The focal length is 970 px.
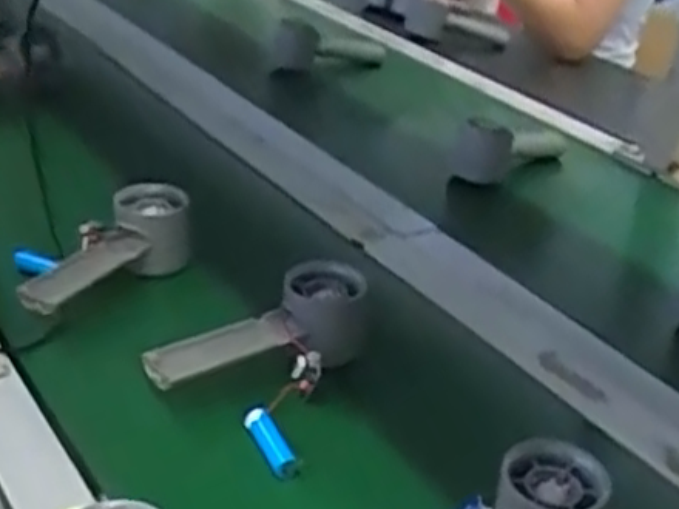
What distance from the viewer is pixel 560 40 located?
139.5 cm

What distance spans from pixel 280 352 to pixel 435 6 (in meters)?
0.816

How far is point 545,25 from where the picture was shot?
138.1 cm

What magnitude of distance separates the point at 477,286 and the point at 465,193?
22.6 centimetres

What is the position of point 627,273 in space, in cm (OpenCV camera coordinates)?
(32.3, 2.2, 107.5)

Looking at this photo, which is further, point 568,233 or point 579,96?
point 579,96

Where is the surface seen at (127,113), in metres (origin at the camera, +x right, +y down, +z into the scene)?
(-0.221, -0.147, 1.012)

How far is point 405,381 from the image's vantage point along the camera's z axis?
0.690 metres

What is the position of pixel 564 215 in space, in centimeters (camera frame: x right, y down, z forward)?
(25.0, -4.4, 106.8)

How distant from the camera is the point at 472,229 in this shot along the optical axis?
1.013 meters

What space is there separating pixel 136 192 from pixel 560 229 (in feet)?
1.751

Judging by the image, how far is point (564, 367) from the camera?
0.687m

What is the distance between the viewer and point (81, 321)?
2.169 feet

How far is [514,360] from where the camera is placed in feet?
2.231

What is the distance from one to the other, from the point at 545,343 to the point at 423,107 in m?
0.659

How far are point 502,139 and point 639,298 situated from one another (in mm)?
285

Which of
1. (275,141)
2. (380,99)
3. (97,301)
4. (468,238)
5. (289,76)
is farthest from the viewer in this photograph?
(380,99)

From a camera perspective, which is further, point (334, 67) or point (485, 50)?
point (485, 50)

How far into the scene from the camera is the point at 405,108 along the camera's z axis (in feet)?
4.270

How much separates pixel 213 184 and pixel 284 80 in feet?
0.892

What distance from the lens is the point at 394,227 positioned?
2.703 ft

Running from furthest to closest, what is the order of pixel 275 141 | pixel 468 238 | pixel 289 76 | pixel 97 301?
pixel 289 76
pixel 468 238
pixel 275 141
pixel 97 301

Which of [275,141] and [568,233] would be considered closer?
[275,141]
